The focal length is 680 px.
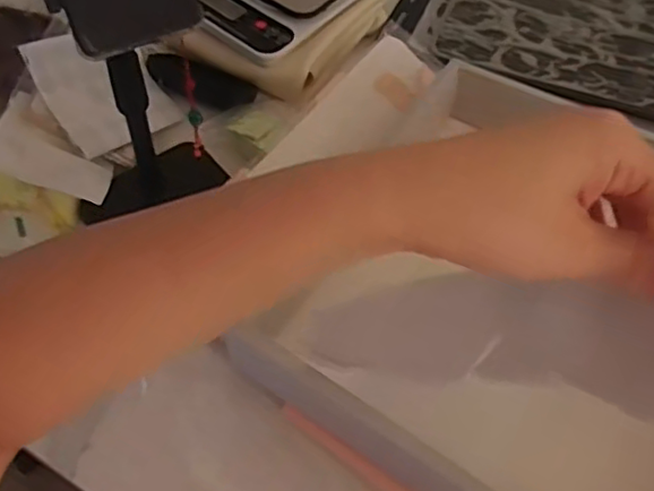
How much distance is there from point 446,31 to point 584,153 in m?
0.50

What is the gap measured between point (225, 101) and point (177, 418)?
33.9 cm

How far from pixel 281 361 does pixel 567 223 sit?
253 mm

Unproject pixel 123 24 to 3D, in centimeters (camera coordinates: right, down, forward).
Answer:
(-11.5, -12.5, 36.4)

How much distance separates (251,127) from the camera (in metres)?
0.60

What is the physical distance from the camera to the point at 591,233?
259mm

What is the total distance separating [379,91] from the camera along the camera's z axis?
0.63m

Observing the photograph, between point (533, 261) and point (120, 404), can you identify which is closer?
point (533, 261)

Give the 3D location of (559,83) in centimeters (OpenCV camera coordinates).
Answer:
(22.3, -15.8, 66.7)

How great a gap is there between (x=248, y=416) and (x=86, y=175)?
0.24 m

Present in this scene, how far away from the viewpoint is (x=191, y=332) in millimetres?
297

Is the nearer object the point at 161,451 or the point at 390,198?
the point at 390,198

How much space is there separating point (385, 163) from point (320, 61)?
43.0 centimetres

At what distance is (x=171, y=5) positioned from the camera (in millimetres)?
370

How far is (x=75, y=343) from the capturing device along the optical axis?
285 mm

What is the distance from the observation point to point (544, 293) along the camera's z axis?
319mm

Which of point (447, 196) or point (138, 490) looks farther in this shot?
point (138, 490)

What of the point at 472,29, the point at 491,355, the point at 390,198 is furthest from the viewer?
the point at 472,29

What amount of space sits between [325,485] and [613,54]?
1.671ft

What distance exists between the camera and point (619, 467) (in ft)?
1.45

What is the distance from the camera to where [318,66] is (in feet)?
2.10

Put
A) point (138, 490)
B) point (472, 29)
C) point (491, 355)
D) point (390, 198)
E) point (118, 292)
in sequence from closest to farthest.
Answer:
point (390, 198)
point (118, 292)
point (491, 355)
point (138, 490)
point (472, 29)

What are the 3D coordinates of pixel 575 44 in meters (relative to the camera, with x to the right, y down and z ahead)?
(0.254, -0.208, 0.706)
